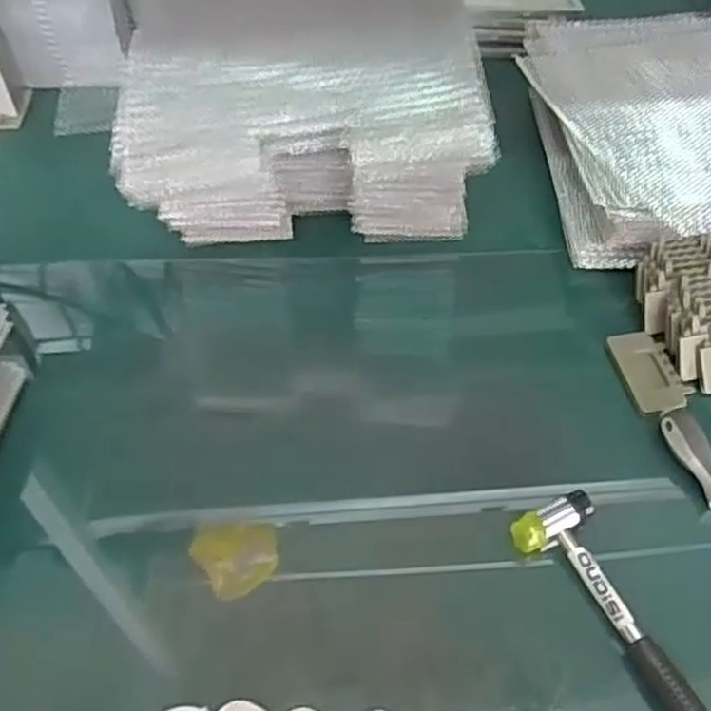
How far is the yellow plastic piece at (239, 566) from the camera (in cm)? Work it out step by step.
Opposite edges: (188, 553), (279, 553)
Real span ≈ 12.4 cm
Span in the image = 279 - 188 = 91 px
Focal length ≈ 740 px
Depth = focal length × real span / span in the image = 740 × 12.4 / 91 = 100.8 cm
